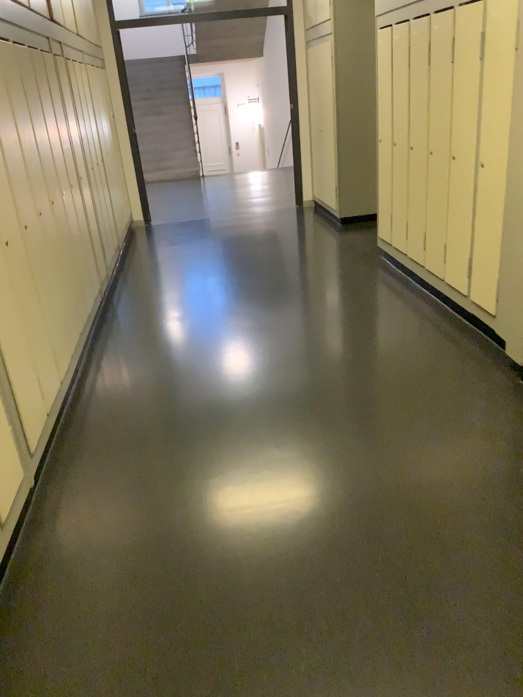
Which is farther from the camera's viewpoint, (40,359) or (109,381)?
(109,381)

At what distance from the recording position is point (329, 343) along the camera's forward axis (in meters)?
3.54

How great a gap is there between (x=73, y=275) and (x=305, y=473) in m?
1.90

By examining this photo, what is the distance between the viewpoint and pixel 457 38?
124 inches

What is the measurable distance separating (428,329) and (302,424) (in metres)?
1.28

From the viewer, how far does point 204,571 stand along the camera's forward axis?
194cm

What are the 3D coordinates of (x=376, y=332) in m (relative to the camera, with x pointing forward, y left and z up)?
(3.62, -0.72, 0.05)

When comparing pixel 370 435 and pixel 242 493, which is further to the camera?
pixel 370 435

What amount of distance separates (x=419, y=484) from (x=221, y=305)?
239 cm

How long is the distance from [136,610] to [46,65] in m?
3.09

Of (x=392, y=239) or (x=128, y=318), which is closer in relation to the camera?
(x=128, y=318)

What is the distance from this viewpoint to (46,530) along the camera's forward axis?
2193mm

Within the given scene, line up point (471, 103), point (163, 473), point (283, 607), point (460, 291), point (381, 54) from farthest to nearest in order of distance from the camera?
point (381, 54), point (460, 291), point (471, 103), point (163, 473), point (283, 607)

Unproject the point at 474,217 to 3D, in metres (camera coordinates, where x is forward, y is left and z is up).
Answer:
(3.25, -1.20, 0.69)

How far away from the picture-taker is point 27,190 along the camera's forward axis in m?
2.66

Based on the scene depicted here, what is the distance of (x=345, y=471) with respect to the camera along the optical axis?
2.38m

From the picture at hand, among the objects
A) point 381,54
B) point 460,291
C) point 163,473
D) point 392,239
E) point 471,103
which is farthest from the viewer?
point 392,239

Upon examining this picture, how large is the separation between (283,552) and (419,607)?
47 centimetres

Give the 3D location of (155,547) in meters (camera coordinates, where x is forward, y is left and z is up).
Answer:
(2.07, 0.37, -0.74)

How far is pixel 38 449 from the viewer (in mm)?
2326

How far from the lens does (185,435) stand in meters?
2.73

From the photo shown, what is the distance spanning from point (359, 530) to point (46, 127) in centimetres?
270

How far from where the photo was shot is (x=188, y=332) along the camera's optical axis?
3881mm
